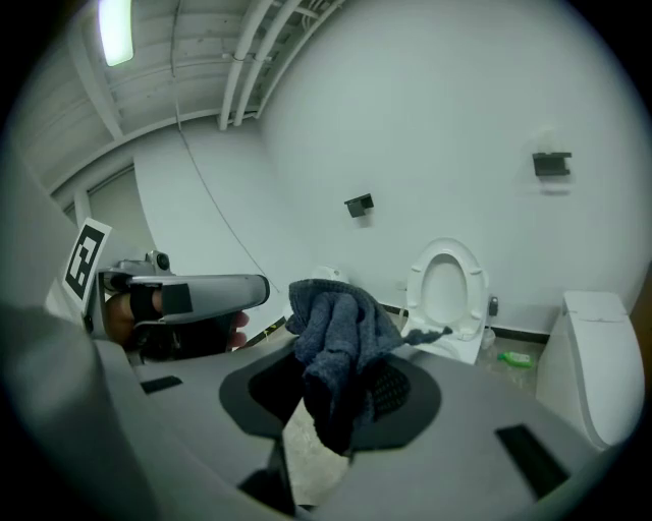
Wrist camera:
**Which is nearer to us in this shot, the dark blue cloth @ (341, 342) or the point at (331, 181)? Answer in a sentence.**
Between the point at (331, 181) and the dark blue cloth @ (341, 342), the nearer to the camera turns out to be the dark blue cloth @ (341, 342).

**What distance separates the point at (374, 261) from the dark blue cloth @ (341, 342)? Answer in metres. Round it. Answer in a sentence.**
Measured in 3D, the distance from the point at (374, 261) to the dark blue cloth @ (341, 342) is 1.25 m.

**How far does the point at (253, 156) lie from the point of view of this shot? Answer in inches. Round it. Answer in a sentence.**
The point at (253, 156) has a depth from the camera of 62 in.

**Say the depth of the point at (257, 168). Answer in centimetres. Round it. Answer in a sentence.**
The point at (257, 168) is at a depth of 162 cm.

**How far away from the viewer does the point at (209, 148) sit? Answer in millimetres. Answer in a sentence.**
From where the picture was taken, the point at (209, 148) is about 1250 mm away.

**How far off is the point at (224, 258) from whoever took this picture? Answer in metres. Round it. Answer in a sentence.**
The point at (224, 258) appears at a camera distance of 1.45 m.

